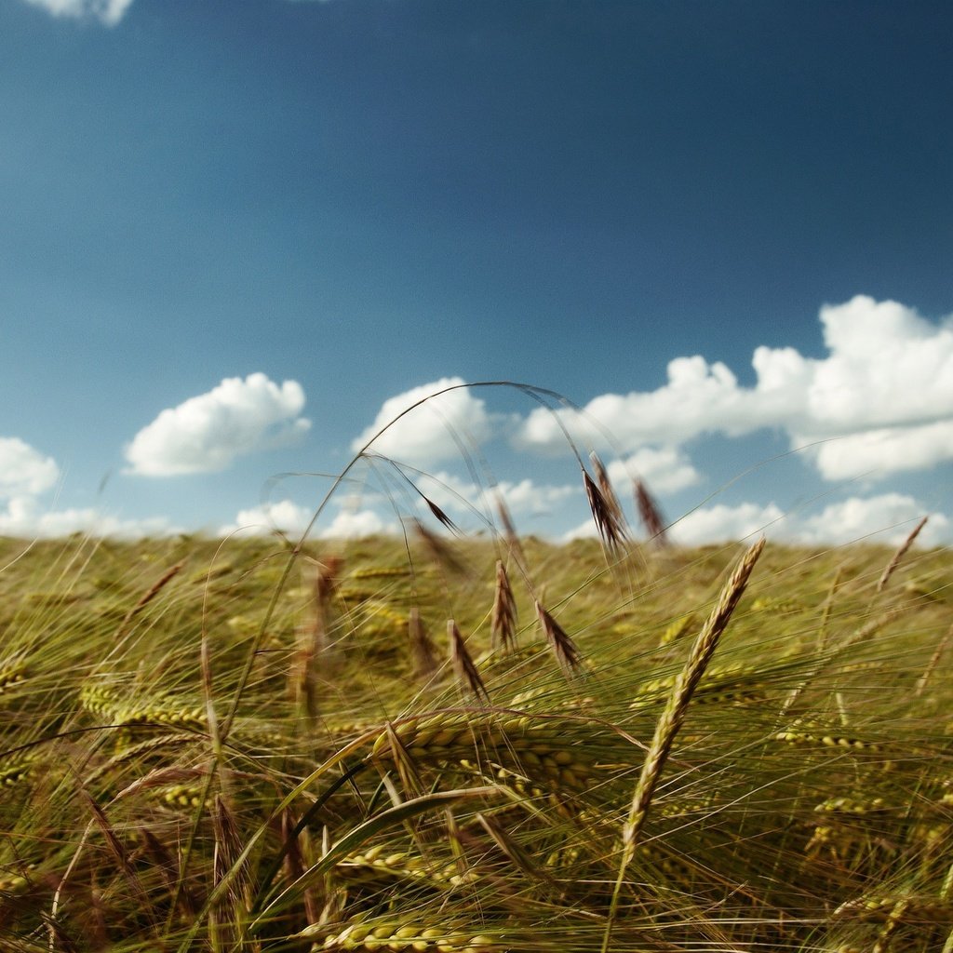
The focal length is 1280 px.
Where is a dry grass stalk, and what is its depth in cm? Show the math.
Position in the image: (314, 639)
Edge pixels: (301, 710), (330, 556)
Span in pixels = sqrt((330 - 301)^2 + (710 - 556)^2) = 157 px
Physical span: about 6.5 cm
Depth = focal length * physical span / span in pixels = 1280 * 6.5 / 157 = 53.0 cm
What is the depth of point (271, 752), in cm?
65.8
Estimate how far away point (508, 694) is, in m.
0.569
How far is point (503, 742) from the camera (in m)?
0.519
